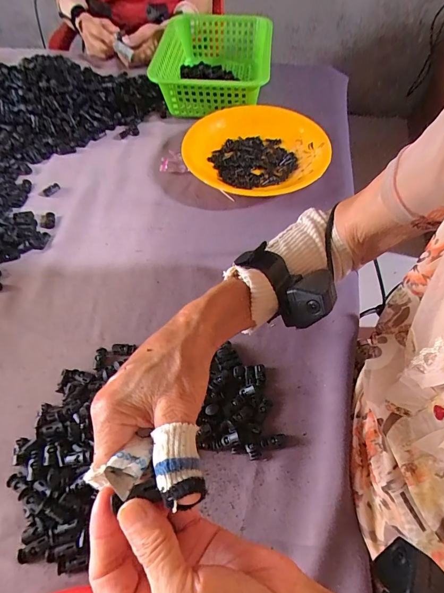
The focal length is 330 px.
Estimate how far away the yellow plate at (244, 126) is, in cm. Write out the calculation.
Edges: (181, 150), (332, 151)
Real size ≈ 26.6 cm
Size in the image = √((332 − 181)² + (151 − 150)²) = 151 px
Depth = focal length × real size ÷ size in the image = 330 × 26.6 ÷ 151 = 58.1 cm
